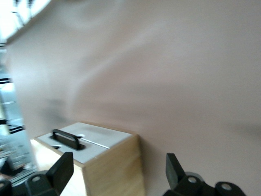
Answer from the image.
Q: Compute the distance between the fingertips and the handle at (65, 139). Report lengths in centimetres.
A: 39.1
